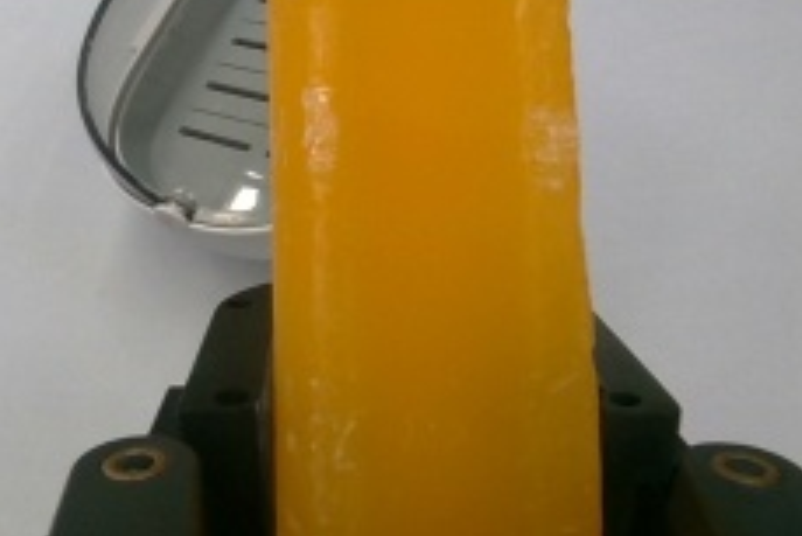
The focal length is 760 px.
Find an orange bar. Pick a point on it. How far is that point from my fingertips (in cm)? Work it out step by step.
Where the fingertips would meet: at (380, 335), depth ≈ 10.8 cm
Orange bar: at (436, 411), depth ≈ 7.5 cm
Forward = object depth − fingertip depth = 7.5 − 10.8 = -3.3 cm
Right of the fingertips ≈ 0.4 cm
Down from the fingertips ≈ 0.9 cm
Total distance = √(forward² + right² + down²) = √((-3.3)² + 0.4² + 0.9²) = 3.4 cm
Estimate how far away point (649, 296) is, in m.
0.23
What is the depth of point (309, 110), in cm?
7.8
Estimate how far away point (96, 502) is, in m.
0.07
